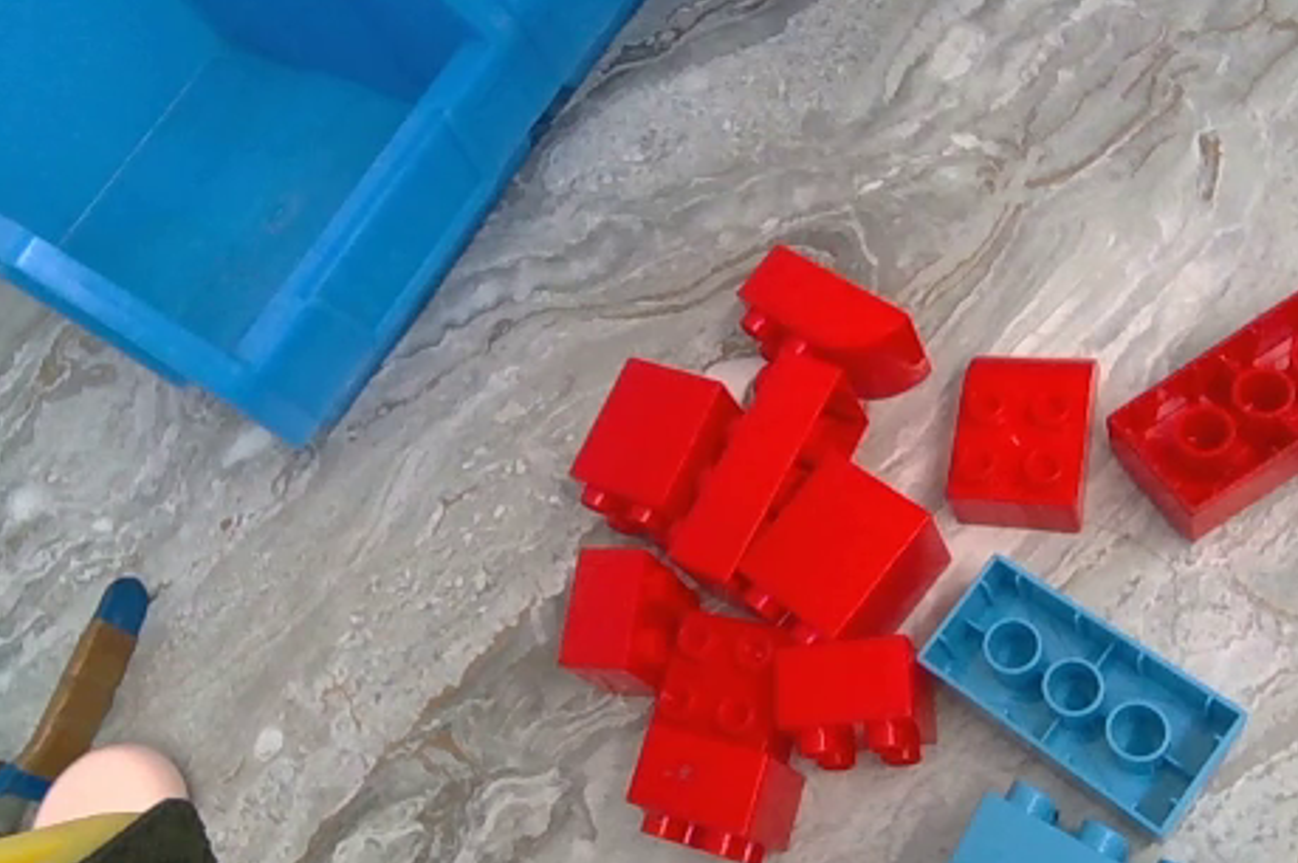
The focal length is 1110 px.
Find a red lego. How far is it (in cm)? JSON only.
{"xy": [1254, 410], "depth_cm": 26.3}
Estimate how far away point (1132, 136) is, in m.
0.322
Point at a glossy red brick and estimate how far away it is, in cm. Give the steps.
Pixel: (1028, 410)
Opposite edges: (1012, 527), (1028, 358)
Span in pixels = √((1028 − 1012)² + (527 − 358)²) = 170 px
Physical span ≈ 4.3 cm
Depth = focal length × physical span ÷ span in pixels = 1110 × 4.3 ÷ 170 = 28.1 cm
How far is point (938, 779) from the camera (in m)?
0.266
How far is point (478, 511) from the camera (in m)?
0.347
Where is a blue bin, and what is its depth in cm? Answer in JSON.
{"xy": [198, 66], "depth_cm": 49.7}
